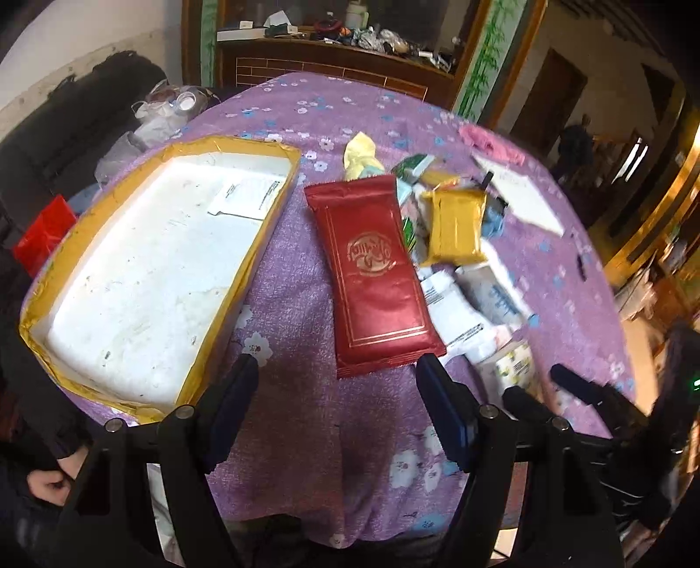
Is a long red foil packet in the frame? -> Yes
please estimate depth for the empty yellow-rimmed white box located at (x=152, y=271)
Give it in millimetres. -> 192 millimetres
